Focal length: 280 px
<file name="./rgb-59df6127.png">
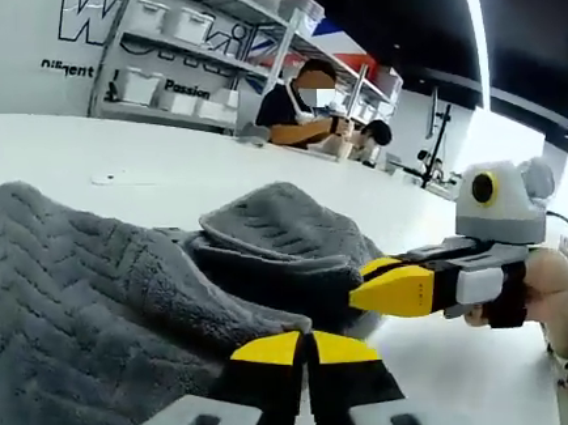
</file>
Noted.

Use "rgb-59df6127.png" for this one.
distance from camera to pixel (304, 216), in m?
Close to 0.270 metres.
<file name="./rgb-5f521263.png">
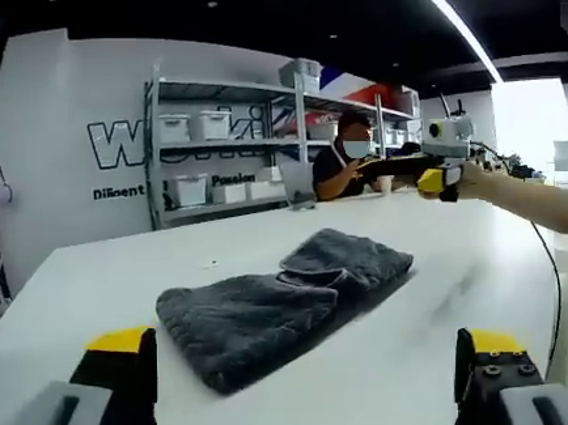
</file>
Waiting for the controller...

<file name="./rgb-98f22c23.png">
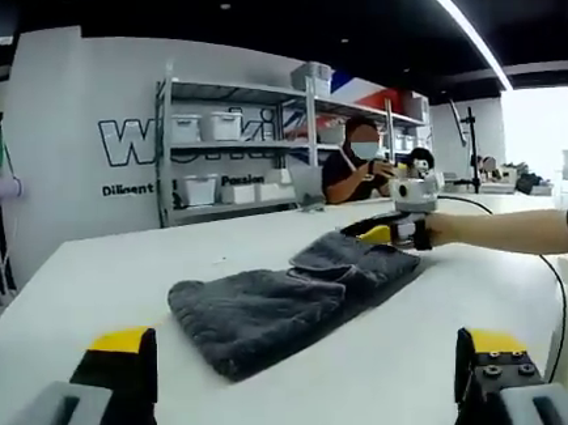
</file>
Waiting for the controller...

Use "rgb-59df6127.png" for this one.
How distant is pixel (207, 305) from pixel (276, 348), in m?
I get 0.054 metres.
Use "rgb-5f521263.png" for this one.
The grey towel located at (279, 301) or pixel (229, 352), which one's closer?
Pixel (229, 352) sits closer.
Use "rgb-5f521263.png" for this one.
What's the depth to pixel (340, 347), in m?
0.252 metres or so.
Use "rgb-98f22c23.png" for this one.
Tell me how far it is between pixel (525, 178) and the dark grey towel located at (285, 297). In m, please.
Looks like 3.571 metres.
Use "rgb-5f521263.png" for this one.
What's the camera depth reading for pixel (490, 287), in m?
0.298 metres, roughly.
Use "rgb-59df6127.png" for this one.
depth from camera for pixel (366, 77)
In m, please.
Looks like 4.489 metres.
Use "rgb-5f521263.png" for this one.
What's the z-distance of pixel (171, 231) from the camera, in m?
About 1.017 metres from the camera.
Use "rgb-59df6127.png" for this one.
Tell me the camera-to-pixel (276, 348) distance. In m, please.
Roughly 0.093 metres from the viewpoint.
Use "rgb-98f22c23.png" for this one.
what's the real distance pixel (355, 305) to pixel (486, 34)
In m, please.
Just about 4.599 metres.
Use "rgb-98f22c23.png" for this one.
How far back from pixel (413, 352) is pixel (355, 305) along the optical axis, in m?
0.107 metres, approximately.
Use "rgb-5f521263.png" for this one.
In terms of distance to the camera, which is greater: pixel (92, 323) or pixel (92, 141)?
Pixel (92, 141) is further.
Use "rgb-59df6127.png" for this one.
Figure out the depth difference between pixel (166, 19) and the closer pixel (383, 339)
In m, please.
1.451 metres behind.
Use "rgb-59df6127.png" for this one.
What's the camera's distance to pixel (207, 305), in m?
0.132 metres from the camera.
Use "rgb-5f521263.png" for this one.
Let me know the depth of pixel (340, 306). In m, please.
About 0.310 metres.
